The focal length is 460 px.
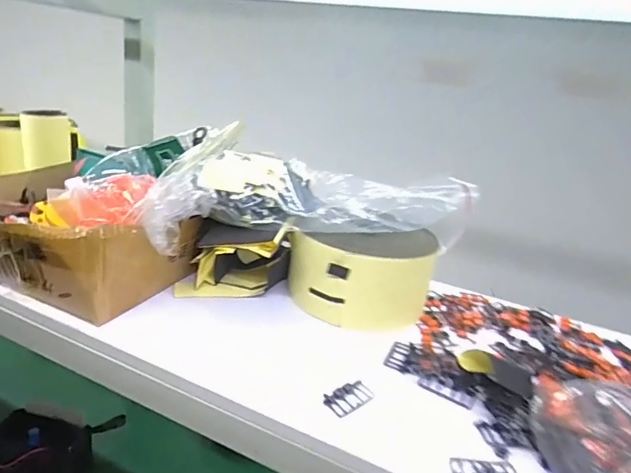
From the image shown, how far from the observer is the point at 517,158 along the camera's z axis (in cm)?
166.5

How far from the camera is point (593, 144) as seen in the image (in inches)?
52.65

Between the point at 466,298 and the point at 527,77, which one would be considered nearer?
the point at 466,298

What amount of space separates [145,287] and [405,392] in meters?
0.345

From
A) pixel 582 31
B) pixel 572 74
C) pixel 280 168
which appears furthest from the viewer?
pixel 572 74

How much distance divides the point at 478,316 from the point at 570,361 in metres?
0.113

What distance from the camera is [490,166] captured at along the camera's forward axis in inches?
71.42

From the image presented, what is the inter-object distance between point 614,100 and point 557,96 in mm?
214

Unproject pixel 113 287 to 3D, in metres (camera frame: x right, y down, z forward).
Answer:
(-0.222, 0.056, 0.484)

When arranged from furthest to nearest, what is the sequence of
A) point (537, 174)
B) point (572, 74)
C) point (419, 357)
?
point (537, 174)
point (572, 74)
point (419, 357)

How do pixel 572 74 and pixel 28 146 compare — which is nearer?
pixel 28 146

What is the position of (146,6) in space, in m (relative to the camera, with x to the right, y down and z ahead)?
(-0.301, -0.410, 0.794)

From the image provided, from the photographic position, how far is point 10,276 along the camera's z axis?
1.650 ft

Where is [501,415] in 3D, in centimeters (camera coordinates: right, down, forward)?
(17.3, 16.8, 44.3)

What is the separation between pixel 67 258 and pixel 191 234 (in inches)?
6.17

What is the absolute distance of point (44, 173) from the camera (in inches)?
26.55

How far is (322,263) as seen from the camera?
0.542m

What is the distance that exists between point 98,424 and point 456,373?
783 mm

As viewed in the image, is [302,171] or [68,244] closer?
[68,244]

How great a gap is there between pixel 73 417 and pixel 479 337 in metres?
0.837

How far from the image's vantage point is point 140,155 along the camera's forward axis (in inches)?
24.65

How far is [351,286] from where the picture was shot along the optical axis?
54.1 centimetres

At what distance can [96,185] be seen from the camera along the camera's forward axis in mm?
547
